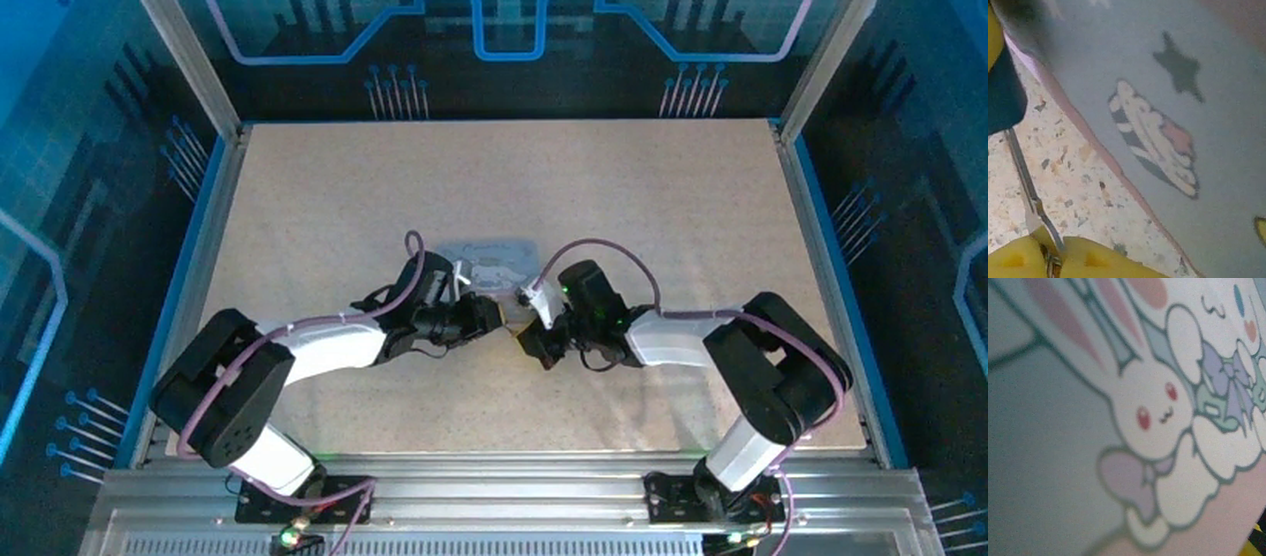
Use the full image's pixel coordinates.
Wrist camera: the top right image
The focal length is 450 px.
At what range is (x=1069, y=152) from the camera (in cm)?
12.7

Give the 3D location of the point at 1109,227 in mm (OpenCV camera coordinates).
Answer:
(-5, 23, 121)

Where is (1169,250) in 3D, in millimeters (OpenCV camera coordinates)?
(10, 27, 117)

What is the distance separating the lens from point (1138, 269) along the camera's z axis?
0.263 ft

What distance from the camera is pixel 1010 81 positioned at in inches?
2.59

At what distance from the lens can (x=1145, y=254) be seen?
118mm

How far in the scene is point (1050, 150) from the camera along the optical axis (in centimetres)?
12.8

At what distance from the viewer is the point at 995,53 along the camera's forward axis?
0.194ft

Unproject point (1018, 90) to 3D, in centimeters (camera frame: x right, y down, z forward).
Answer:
(-1.7, -0.7, 6.8)

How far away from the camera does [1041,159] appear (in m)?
0.128

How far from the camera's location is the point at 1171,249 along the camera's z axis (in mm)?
118

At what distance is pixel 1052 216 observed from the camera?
124mm
